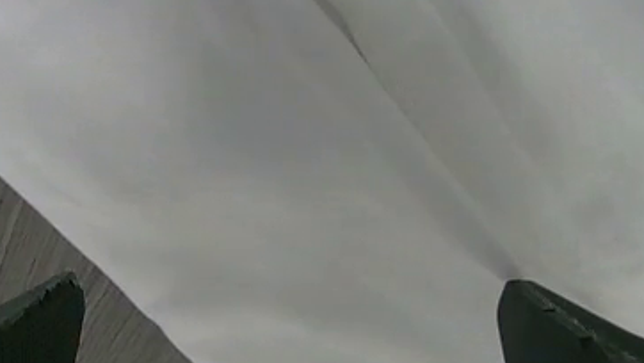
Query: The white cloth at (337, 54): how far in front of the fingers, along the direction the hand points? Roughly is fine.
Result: Looks like 0.05 m.
